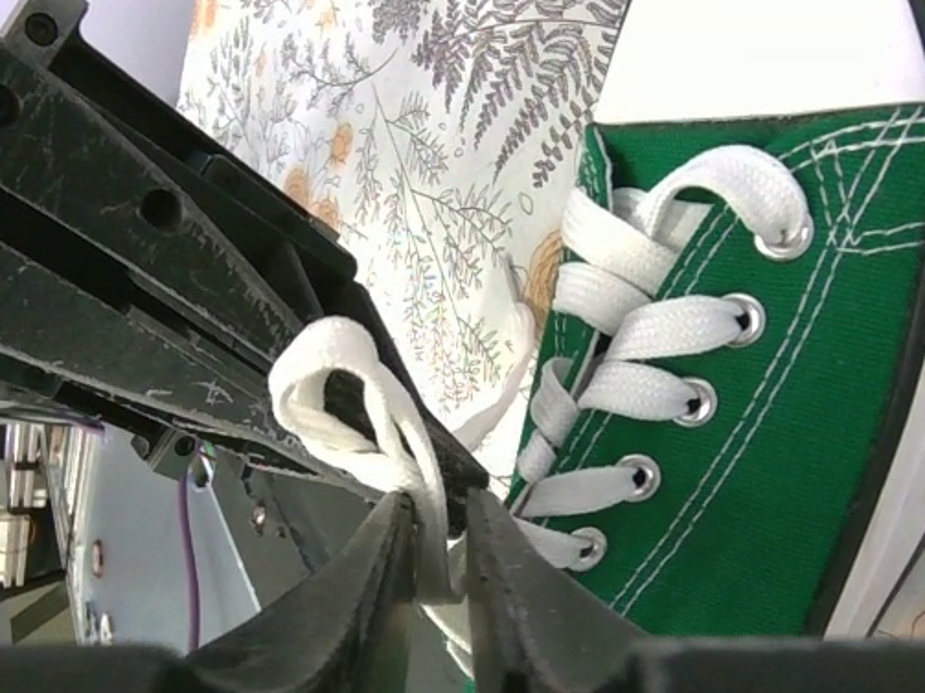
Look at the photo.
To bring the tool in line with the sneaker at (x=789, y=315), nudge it right.
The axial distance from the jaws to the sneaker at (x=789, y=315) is 2.1 centimetres.
